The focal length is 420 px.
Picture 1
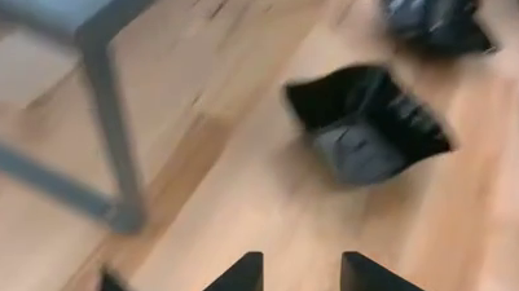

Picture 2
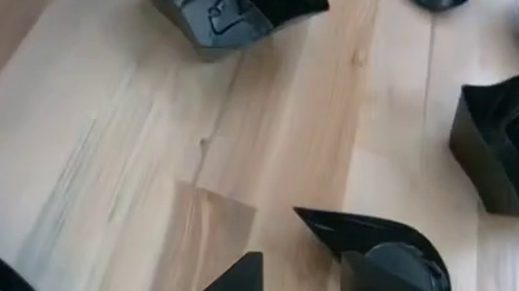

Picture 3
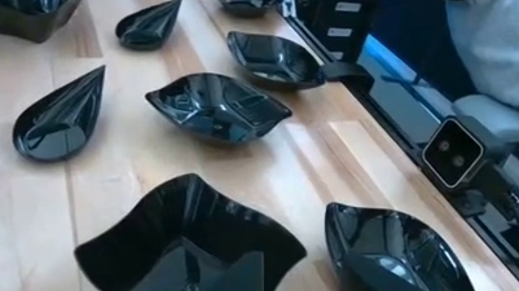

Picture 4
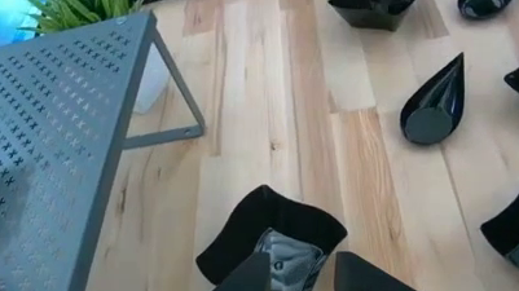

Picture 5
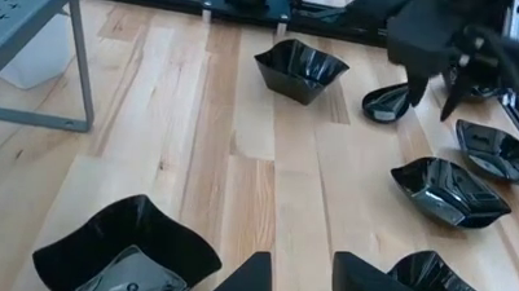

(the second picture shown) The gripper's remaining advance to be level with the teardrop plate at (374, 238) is 8.2 centimetres.
